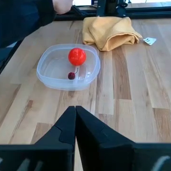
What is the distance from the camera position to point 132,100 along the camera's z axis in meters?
0.41

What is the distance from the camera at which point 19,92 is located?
0.43 meters

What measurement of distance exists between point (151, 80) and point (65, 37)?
0.36m

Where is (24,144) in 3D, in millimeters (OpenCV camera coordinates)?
(-134, 129, 321)

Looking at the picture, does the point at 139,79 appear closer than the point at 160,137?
No

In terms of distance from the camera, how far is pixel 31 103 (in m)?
0.40

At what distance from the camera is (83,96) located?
16.59 inches

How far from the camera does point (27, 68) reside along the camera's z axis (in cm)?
50.2

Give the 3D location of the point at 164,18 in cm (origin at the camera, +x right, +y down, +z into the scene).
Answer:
(34.1, -29.3, 73.0)

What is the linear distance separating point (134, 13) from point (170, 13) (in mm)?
145

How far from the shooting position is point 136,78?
469 millimetres

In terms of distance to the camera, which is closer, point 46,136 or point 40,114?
point 46,136

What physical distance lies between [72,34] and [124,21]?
20.8 centimetres

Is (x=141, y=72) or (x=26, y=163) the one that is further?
(x=141, y=72)

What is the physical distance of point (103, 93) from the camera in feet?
1.41

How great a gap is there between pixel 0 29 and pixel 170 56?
0.51 meters

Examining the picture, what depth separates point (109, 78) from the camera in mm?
469
